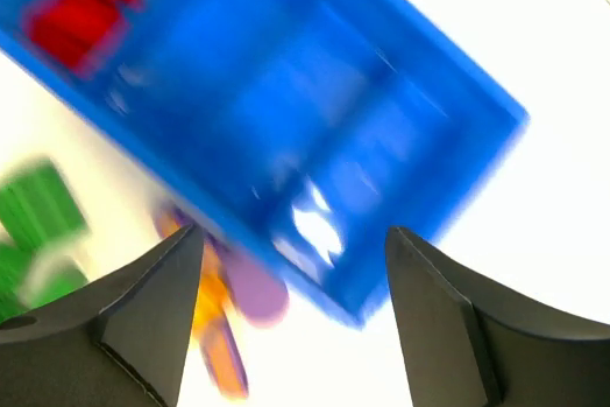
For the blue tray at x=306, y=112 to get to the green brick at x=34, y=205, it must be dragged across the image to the left.
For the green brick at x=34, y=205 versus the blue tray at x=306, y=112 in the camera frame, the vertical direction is down.
